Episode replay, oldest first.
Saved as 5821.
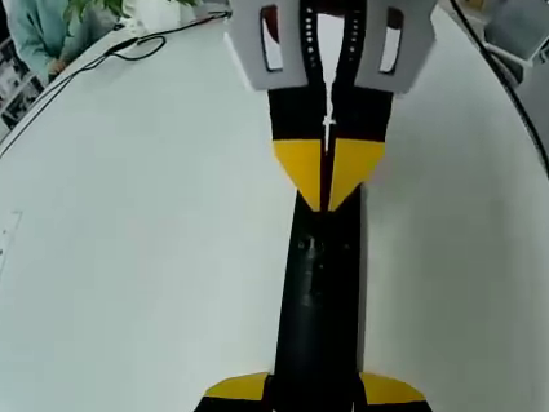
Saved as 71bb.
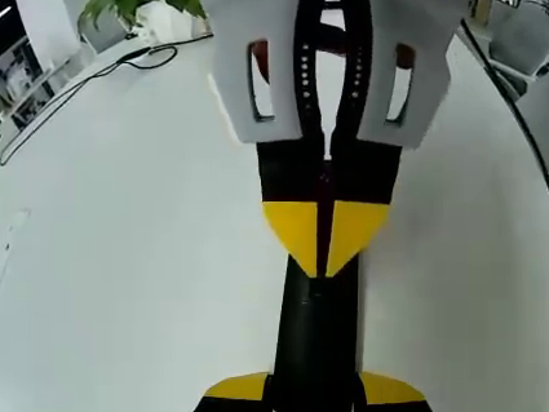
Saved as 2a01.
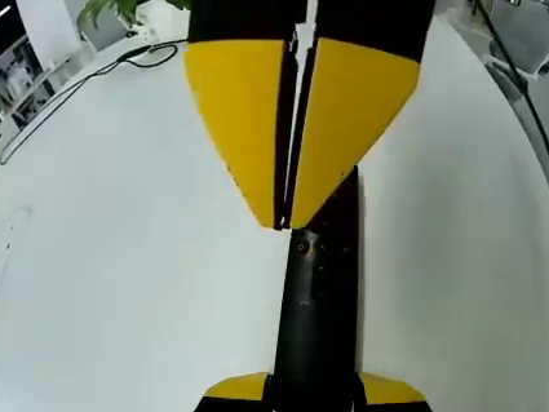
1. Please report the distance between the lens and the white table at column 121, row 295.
Approximately 0.16 meters.
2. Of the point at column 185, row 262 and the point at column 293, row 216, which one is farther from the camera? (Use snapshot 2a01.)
The point at column 185, row 262.
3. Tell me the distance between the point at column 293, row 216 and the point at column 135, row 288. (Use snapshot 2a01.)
Approximately 0.15 meters.
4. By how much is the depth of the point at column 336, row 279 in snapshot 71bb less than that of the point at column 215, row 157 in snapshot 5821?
0.07 meters.
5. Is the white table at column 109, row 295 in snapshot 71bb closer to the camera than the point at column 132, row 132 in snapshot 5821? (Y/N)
Y.
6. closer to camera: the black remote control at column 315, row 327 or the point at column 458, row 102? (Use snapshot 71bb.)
The black remote control at column 315, row 327.
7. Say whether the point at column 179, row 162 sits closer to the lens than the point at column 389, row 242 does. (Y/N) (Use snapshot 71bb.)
N.
